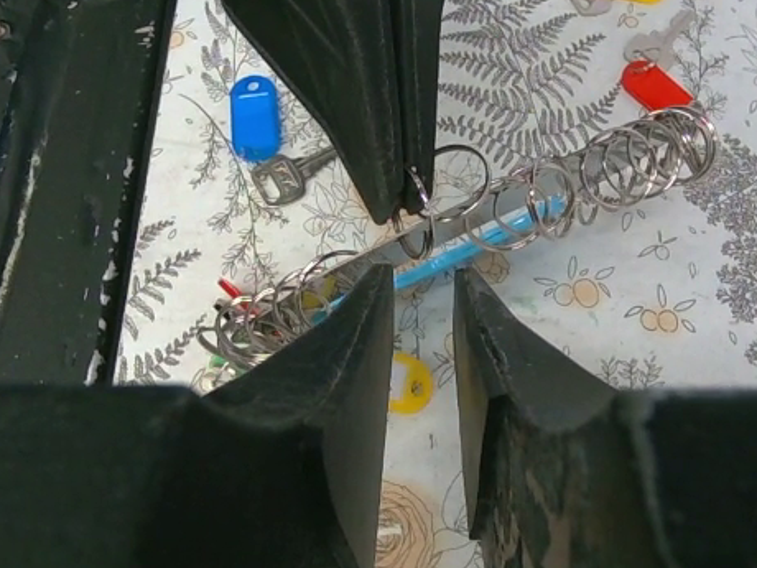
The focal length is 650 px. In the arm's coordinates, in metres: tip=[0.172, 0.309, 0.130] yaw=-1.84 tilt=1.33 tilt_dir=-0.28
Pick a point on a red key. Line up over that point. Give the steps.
Red key: at (644, 79)
Where the gripper would land: (411, 384)
Error right in the image: about 0.116 m
Error up in the image: about 0.149 m
Image right, in the arm's axes = (cos(yaw), sin(yaw)) = (cos(-1.84), sin(-1.84)) = (-0.266, -0.964)
Image up, in the arm's axes = (-sin(yaw), cos(yaw)) = (0.964, -0.266)
Move = error right * image right + error up * image up = 0.116 * (-0.266, -0.964) + 0.149 * (0.964, -0.266) = (0.113, -0.151) m
New position = tip + move = (0.172, 0.309) + (0.113, -0.151) = (0.285, 0.158) m
Length of the move = sqrt(0.113^2 + (-0.151)^2) = 0.189 m
Lined up before the move (within 0.02 m)? 0.189 >= 0.02, so no
